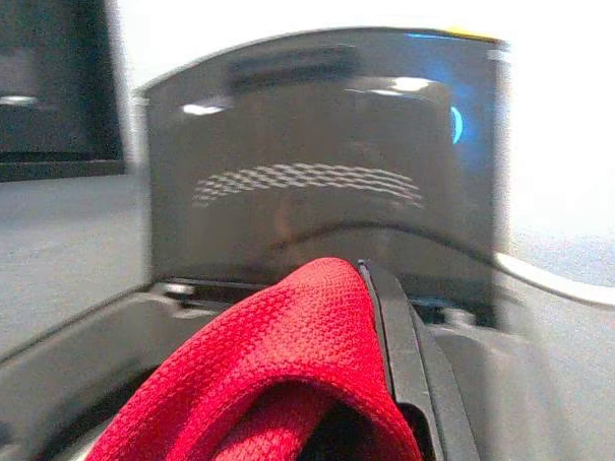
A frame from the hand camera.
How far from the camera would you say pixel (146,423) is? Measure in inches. 2.6
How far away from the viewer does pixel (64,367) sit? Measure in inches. 16.4
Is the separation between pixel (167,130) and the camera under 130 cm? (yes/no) Yes.
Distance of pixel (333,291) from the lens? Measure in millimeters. 79
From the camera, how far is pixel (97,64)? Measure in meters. 0.657
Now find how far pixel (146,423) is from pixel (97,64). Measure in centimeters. 73.5
